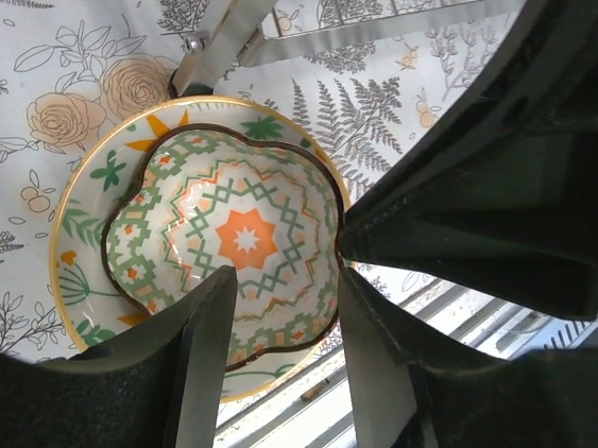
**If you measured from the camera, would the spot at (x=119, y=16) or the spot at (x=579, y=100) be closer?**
the spot at (x=579, y=100)

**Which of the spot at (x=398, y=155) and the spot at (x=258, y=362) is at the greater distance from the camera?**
the spot at (x=398, y=155)

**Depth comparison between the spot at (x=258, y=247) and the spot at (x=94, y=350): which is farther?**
the spot at (x=258, y=247)

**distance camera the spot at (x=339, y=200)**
17.7 centimeters

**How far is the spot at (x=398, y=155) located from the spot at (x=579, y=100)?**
20.5 centimeters

